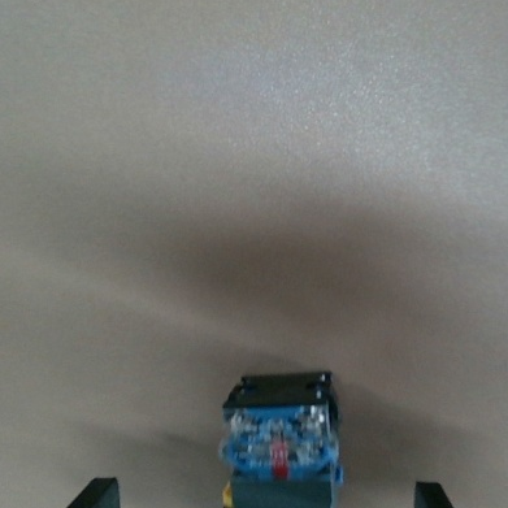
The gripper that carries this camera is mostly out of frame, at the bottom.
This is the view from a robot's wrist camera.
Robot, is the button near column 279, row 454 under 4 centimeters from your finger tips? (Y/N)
Y
